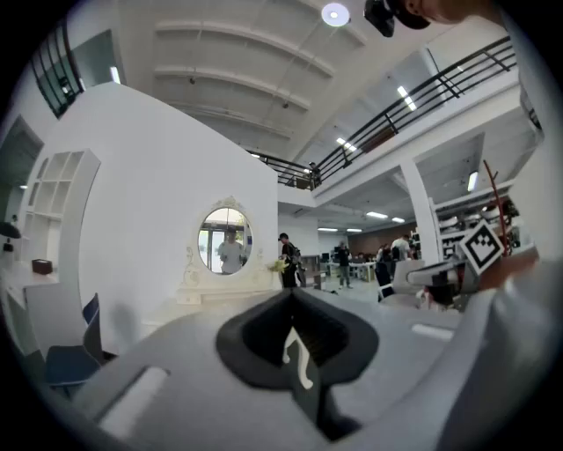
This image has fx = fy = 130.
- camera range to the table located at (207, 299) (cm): 84.0
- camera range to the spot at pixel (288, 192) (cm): 323.4
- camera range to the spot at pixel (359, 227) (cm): 547.0
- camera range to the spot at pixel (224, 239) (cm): 106.3
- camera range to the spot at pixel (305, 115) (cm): 387.2
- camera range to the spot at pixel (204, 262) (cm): 93.4
